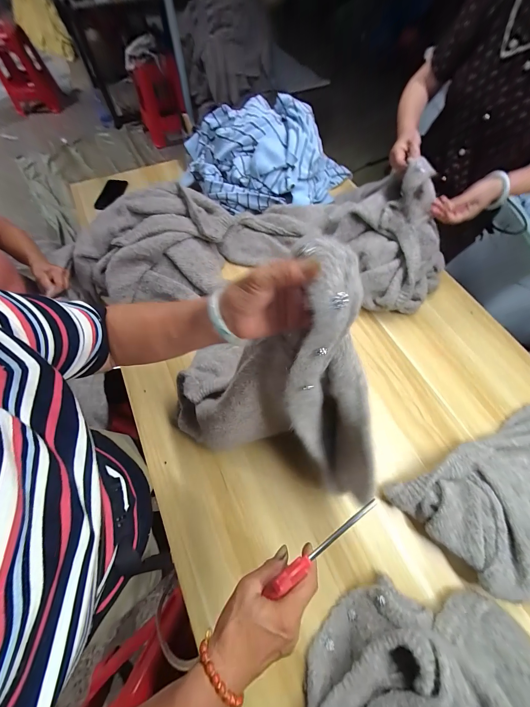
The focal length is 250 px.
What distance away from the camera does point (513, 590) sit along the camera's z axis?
1.392 ft

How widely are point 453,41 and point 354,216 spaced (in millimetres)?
443

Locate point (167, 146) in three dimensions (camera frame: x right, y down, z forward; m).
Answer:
(-0.792, -1.673, 2.057)

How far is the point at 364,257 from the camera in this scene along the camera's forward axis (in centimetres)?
67.4

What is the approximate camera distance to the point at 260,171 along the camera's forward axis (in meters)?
0.79

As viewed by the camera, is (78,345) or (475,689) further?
(475,689)

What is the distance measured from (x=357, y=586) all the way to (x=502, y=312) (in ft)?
3.49

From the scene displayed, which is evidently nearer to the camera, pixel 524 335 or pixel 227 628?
pixel 227 628

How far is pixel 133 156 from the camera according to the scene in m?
2.15

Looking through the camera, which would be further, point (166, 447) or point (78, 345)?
point (166, 447)

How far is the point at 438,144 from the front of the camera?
0.69 meters

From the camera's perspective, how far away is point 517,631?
42.9cm

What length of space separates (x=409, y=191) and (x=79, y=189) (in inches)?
40.82

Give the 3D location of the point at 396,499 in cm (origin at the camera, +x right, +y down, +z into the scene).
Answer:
(26.4, 29.2, 51.0)

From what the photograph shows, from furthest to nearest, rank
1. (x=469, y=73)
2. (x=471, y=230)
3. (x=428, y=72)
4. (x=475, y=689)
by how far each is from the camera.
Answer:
(x=471, y=230) > (x=428, y=72) > (x=469, y=73) > (x=475, y=689)

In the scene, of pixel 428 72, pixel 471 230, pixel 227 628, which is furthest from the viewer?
pixel 471 230

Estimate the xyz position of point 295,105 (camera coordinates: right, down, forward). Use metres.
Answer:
(0.095, -0.771, 0.792)

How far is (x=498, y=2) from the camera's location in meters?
0.55

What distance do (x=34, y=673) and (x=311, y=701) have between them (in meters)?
0.46

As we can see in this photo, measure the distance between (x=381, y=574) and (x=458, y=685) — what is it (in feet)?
0.46

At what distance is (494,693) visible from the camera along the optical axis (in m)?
0.35

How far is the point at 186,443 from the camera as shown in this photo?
1.895 feet

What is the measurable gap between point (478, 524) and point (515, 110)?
88.6 centimetres
